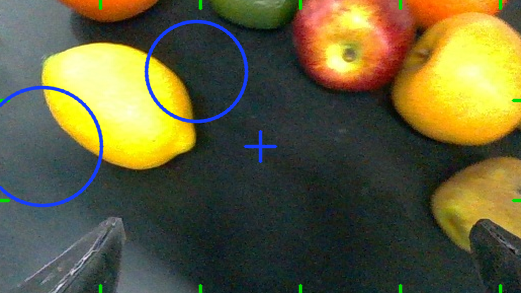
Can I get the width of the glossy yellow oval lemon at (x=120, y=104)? 7.0 cm
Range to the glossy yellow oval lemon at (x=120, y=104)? 20.4 cm
